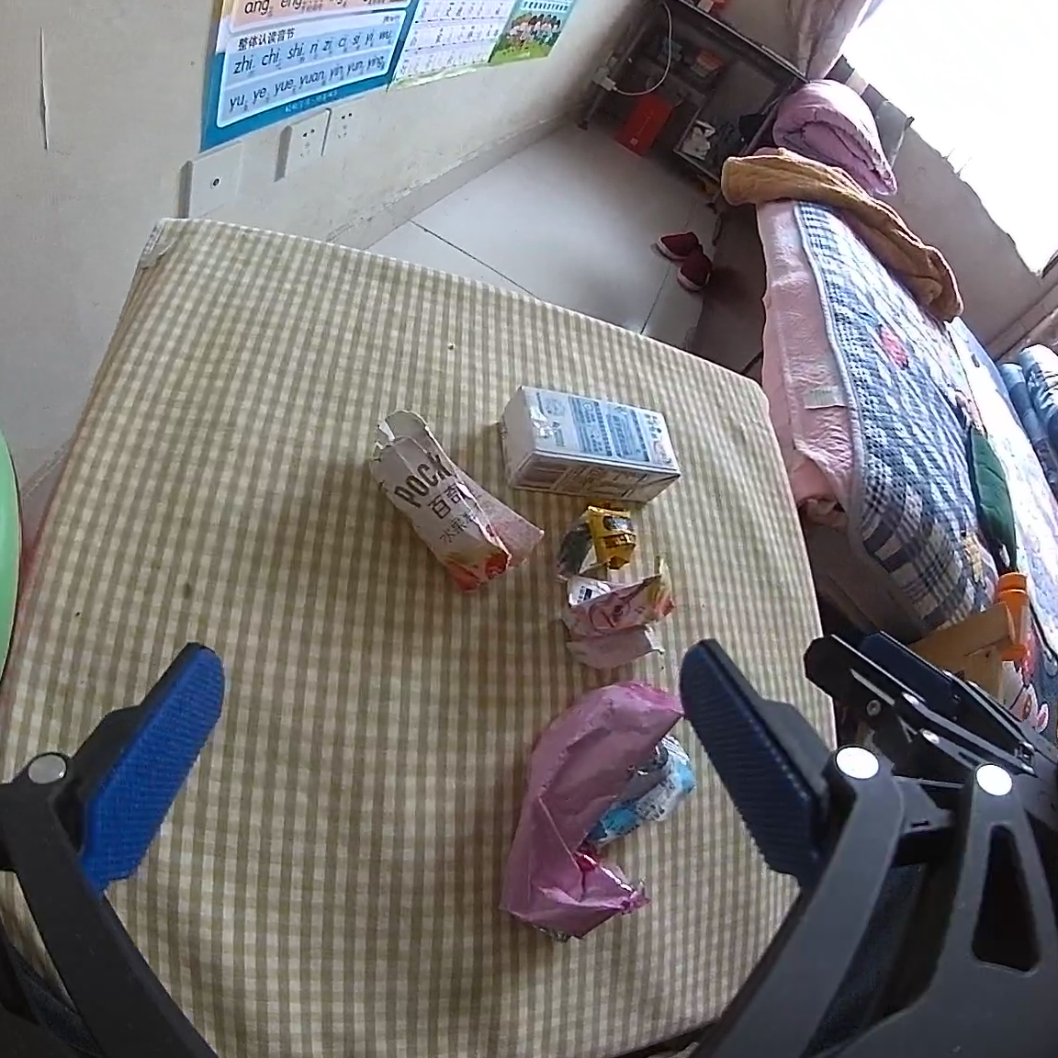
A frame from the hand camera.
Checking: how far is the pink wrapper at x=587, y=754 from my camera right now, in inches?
9.3 in
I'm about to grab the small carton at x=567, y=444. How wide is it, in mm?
62 mm
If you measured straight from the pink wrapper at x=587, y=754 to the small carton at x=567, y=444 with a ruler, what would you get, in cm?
17.4 cm
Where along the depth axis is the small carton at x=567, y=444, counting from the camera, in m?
0.326 m
